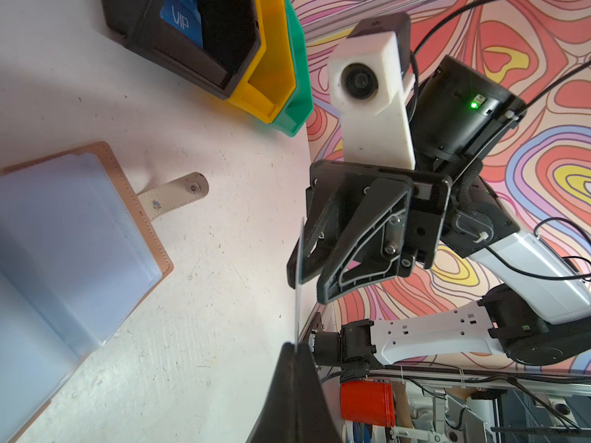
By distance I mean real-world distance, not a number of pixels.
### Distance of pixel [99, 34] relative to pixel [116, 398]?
approx. 23.3cm

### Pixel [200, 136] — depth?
approx. 26.7cm

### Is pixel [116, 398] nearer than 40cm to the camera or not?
yes

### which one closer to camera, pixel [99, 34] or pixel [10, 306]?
pixel [10, 306]

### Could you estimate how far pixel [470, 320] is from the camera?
approx. 40.2cm

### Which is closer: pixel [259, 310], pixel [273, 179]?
pixel [259, 310]

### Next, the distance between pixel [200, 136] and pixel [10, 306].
approx. 19.9cm

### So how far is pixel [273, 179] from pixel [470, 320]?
approx. 39.5cm

